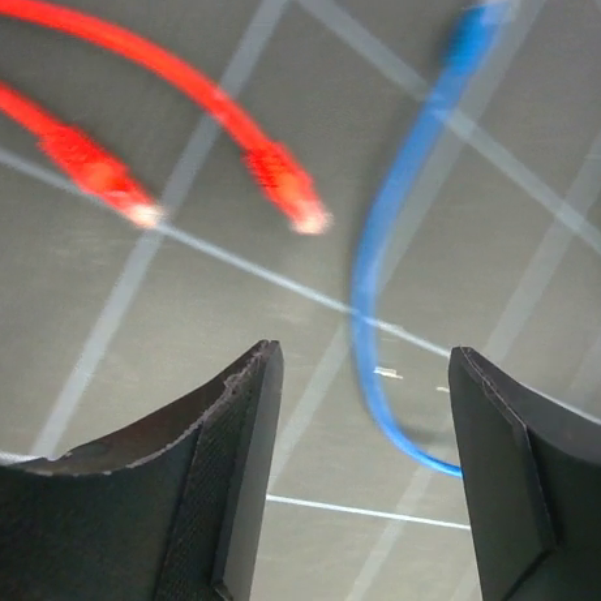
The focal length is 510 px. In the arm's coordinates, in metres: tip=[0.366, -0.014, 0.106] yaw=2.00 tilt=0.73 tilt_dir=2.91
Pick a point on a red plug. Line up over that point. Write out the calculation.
Red plug: pixel (98, 174)
Where the gripper would land: (266, 274)
Error right in the picture ≈ -0.060 m
Error up in the picture ≈ 0.047 m
Picture right, in the arm's axes = (cos(yaw), sin(yaw)) = (cos(2.00), sin(2.00)) = (-0.416, 0.909)
Picture up, in the arm's axes = (-sin(yaw), cos(yaw)) = (-0.909, -0.416)
Move = error right * picture right + error up * picture up = -0.060 * (-0.416, 0.909) + 0.047 * (-0.909, -0.416) = (-0.018, -0.074) m
Target = tip + move = (0.366, -0.014) + (-0.018, -0.074) = (0.348, -0.088) m
Length of the move = sqrt((-0.018)^2 + (-0.074)^2) = 0.076 m
Lined up to begin with (within 0.02 m)? 0.076 >= 0.02, so no
